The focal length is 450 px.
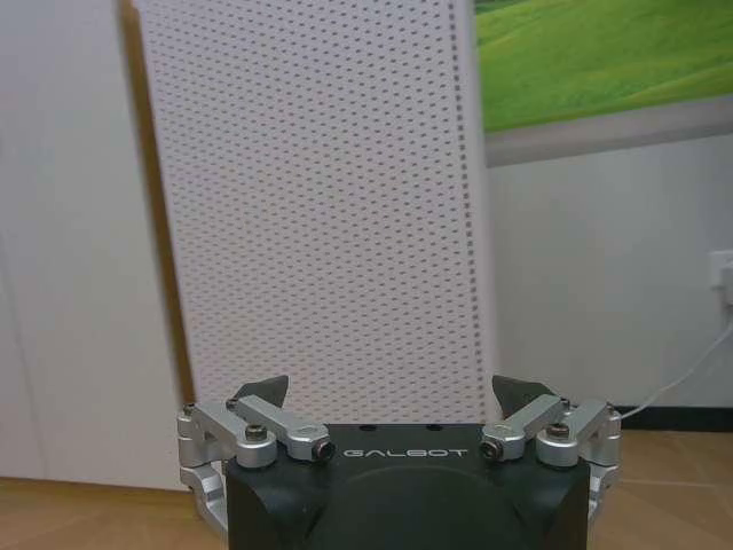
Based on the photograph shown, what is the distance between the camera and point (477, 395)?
697mm

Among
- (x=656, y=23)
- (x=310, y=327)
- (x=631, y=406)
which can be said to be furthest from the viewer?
(x=631, y=406)

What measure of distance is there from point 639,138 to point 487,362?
71.3cm

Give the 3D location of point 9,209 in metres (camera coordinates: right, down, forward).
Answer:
(-0.730, -0.149, 0.908)

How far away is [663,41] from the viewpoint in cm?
98.1

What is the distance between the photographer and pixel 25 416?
1009 mm

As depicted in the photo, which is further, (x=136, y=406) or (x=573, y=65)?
(x=573, y=65)

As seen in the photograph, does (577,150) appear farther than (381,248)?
Yes

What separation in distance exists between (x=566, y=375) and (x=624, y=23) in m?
0.83

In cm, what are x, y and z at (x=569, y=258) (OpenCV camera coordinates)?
(49.5, -5.9, 111.0)

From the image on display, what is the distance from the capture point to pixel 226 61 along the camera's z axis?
2.360ft

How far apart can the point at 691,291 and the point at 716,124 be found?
0.37 m

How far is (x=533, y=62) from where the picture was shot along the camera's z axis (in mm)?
1060

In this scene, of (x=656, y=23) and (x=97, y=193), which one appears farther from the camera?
(x=656, y=23)

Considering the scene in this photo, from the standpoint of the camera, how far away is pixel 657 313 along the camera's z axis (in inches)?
42.20

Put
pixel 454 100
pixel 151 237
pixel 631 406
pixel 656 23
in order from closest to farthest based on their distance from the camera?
1. pixel 454 100
2. pixel 151 237
3. pixel 656 23
4. pixel 631 406

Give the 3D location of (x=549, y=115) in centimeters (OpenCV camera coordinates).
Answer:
(42.9, -39.8, 106.9)

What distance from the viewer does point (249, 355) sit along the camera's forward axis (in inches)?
31.43

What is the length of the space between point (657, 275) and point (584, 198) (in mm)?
248

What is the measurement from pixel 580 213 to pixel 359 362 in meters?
0.70

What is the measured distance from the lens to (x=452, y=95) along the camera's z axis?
2.079 ft

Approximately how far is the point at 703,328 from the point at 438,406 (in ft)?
2.49

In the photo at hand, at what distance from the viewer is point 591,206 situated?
1.08 m
